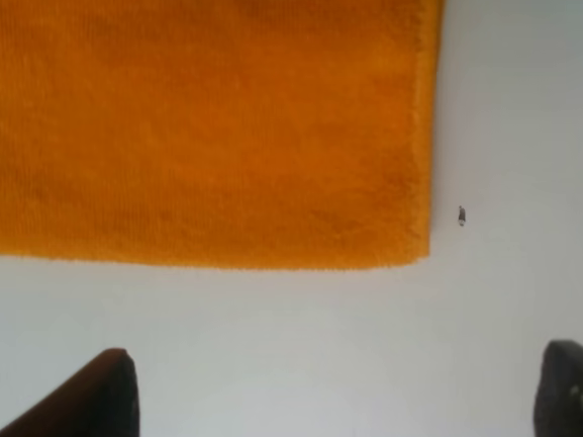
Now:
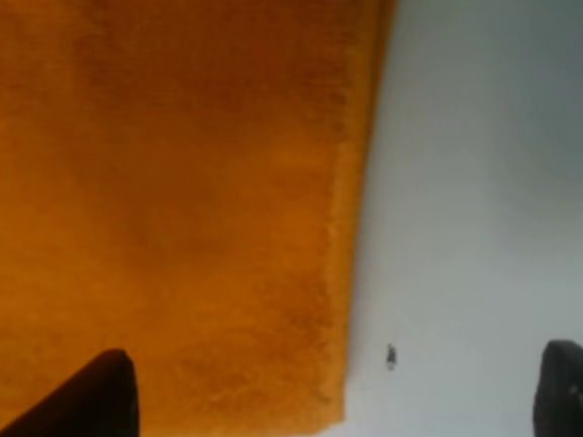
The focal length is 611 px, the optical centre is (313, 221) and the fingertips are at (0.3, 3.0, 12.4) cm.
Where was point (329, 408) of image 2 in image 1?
[419, 242]
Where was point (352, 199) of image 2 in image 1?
[428, 93]
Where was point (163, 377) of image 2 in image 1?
[301, 223]
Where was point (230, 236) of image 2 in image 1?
[344, 123]
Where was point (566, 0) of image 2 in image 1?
out of view
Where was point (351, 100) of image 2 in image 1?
[424, 21]
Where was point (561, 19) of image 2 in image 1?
out of view
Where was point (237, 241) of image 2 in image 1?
[349, 126]
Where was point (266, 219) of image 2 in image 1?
[369, 109]
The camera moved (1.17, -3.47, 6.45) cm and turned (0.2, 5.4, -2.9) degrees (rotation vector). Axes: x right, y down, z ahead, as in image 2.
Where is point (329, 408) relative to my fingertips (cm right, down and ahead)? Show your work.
In image 1: (419, 242)
Lens distortion: small
Without the rotation = (419, 242) rotated by (-0.2, -5.4, 2.9) degrees = (359, 248)
Shift in y = 248 − 408 = -160 px
Pixels from centre = 248 − 221 = 27 px
Depth = (focal length × move down − pixels from centre × move ahead) ÷ shift = (611 × (-3.47) − 27 × 6.45) ÷ (-160) = (-2120.17 − 174.15) ÷ (-160) = -2294.32 ÷ (-160) = 14.3 cm
Right of the camera = (x − centre x) × depth ÷ focal length = (329 − 313) × 14.3 ÷ 611 = 0.4 cm
Down from the camera = (y − centre y) × depth ÷ focal length = (408 − 221) × 14.3 ÷ 611 = 4.4 cm
Offset = (right, down, depth) − fingertips = (0.4, 4.4, 14.3) − (0.3, 3.0, 12.4) = (0.1, 1.4, 1.9) cm
Between the fingers? no
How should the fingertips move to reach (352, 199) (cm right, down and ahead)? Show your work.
In image 1: (428, 93)
Lens distortion: small
Without the rotation = (428, 93) rotated by (-0.2, -5.4, 2.9) degrees = (375, 101)
Shift in y = 101 − 199 = -98 px
Pixels from centre = 101 − 221 = -120 px
Depth = (focal length × move down − pixels from centre × move ahead) ÷ shift = (611 × (-3.47) − (-120) × 6.45) ÷ (-98) = (-2120.17 − (-774)) ÷ (-98) = -1346.17 ÷ (-98) = 13.7 cm
Right of the camera = (x − centre x) × depth ÷ focal length = (352 − 313) × 13.7 ÷ 611 = 0.9 cm
Down from the camera = (y − centre y) × depth ÷ focal length = (199 − 221) × 13.7 ÷ 611 = -0.5 cm
Offset = (right, down, depth) − fingertips = (0.9, -0.5, 13.7) − (0.3, 3.0, 12.4) = (0.6, -3.5, 1.3) cm
Between the fingers? no
